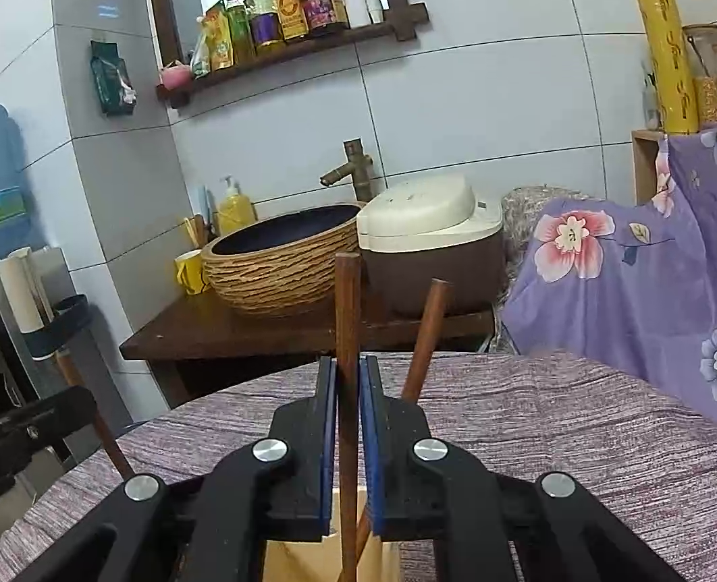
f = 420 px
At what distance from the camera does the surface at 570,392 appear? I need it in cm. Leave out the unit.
40.3

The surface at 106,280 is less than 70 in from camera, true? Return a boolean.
True

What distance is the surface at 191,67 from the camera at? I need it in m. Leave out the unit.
0.936

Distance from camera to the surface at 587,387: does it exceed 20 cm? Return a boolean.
True

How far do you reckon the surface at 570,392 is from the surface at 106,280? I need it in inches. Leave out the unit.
37.5

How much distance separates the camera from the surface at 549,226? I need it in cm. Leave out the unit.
62.5

